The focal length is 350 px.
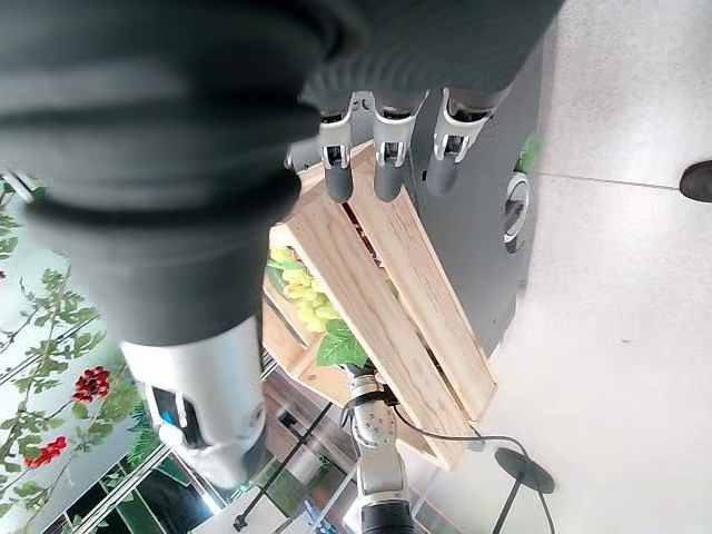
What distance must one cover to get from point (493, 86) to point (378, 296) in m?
0.24

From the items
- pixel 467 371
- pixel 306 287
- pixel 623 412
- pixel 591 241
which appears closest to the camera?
pixel 467 371

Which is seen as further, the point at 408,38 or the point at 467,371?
the point at 467,371

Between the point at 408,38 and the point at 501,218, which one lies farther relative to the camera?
the point at 501,218

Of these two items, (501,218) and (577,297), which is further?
(577,297)

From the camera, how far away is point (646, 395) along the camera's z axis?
86.3 centimetres

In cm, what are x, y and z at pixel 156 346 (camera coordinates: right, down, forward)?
(-3.5, 1.2, 6.6)

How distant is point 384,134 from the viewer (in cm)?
15.3

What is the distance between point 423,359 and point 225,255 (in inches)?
13.17

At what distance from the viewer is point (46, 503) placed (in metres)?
1.09

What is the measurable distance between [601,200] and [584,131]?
13.4 centimetres

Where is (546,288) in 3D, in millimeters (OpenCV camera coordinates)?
(508, 11, 857)

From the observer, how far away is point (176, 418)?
0.08m

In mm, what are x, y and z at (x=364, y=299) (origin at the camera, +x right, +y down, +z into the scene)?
(23, 14, 311)

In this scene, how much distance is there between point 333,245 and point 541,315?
83.8 centimetres

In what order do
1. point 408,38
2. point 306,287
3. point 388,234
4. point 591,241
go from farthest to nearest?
1. point 591,241
2. point 306,287
3. point 388,234
4. point 408,38

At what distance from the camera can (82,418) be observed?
3.573 feet

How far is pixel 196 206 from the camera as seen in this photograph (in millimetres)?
53

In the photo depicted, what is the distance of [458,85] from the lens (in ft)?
0.28

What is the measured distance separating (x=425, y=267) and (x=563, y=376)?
2.946 ft

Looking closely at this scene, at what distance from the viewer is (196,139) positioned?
0.05m

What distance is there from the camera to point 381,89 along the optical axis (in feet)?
0.26

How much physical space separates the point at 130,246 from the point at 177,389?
3.3 cm
